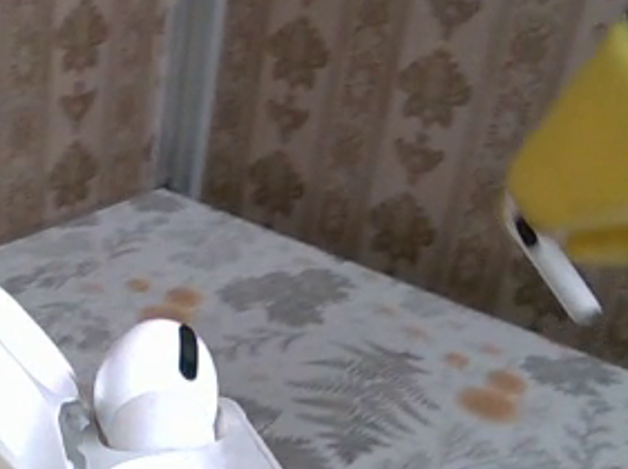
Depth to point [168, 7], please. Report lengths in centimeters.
87.2 cm
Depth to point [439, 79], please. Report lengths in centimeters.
79.4 cm
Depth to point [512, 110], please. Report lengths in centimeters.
77.1 cm
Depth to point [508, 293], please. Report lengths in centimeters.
81.7 cm
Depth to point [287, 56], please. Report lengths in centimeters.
86.3 cm
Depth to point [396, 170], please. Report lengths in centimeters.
83.8 cm
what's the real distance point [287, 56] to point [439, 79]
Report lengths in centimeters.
15.7 cm
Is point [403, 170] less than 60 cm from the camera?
no
